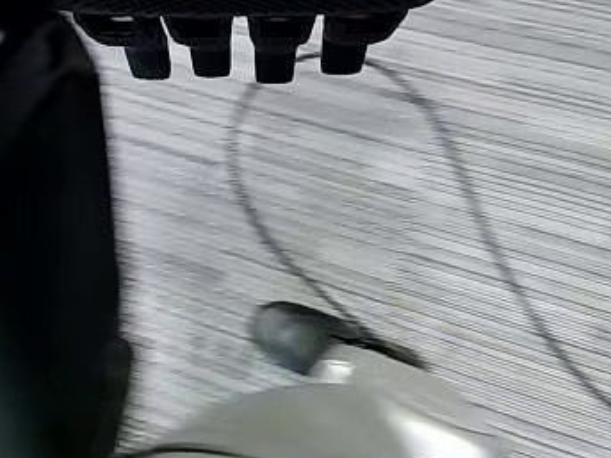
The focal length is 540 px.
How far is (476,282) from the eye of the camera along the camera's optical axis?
0.628 meters

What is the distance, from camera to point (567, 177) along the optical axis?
63.3cm

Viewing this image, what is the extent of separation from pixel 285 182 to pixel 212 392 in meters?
0.257

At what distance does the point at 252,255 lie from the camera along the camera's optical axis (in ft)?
2.082

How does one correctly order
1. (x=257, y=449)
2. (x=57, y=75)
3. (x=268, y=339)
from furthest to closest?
(x=268, y=339)
(x=257, y=449)
(x=57, y=75)

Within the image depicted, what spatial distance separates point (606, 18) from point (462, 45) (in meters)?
0.158

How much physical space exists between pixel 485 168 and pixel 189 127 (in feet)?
1.150

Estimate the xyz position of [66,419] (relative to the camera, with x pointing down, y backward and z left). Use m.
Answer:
(0.025, -0.071, 0.032)

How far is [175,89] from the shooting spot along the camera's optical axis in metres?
0.653

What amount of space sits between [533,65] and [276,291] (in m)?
0.393

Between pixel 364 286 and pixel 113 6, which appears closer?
pixel 113 6

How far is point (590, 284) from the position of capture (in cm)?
62.7

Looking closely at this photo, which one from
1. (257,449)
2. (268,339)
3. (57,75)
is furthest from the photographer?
(268,339)

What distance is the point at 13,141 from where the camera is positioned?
48 millimetres

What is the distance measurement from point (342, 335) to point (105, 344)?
1.779 feet

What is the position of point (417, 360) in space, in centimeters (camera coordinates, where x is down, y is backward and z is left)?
(14.2, -62.5, -12.0)

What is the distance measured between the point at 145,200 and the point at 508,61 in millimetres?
460

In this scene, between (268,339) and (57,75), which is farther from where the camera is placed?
(268,339)

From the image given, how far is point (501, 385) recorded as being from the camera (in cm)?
62.4

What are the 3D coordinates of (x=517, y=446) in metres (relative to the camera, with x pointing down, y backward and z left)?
(0.226, -0.622, -0.219)

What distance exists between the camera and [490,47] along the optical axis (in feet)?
2.115

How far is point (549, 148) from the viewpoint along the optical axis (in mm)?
635
